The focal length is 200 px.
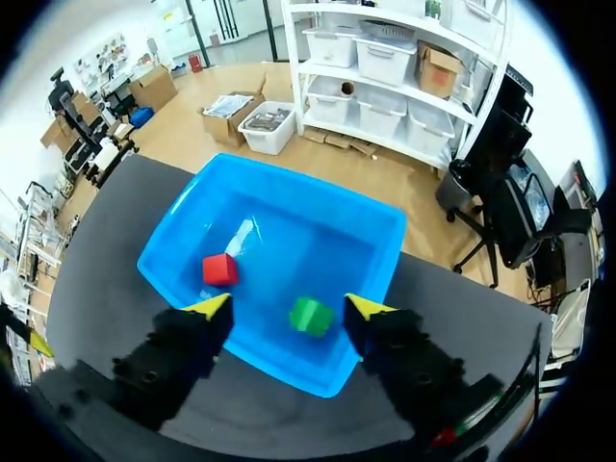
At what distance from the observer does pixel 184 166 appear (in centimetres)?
136.0

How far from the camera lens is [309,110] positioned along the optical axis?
4.126ft

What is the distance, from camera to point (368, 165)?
1221 mm

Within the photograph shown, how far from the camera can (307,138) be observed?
1.385 metres

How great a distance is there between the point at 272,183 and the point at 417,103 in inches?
52.31

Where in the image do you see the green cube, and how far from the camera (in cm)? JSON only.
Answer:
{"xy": [310, 316], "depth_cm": 16.5}

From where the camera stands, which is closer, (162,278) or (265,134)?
(162,278)

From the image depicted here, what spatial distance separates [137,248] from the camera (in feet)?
0.849

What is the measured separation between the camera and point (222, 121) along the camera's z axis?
125.6 cm

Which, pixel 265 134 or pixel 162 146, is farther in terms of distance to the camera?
pixel 162 146

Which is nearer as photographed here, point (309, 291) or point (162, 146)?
point (309, 291)

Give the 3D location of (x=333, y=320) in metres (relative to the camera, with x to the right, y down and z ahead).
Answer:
(0.038, 0.099, 0.191)

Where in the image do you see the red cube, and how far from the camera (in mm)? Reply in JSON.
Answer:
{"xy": [219, 270], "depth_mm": 198}

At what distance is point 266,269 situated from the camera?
0.225 meters

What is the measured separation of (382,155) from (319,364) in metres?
1.362

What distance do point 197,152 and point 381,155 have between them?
137.5 cm

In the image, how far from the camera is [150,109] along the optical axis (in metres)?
1.907

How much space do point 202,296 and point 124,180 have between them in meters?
0.366

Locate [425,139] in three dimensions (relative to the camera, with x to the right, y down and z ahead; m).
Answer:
(0.767, -0.510, 0.952)
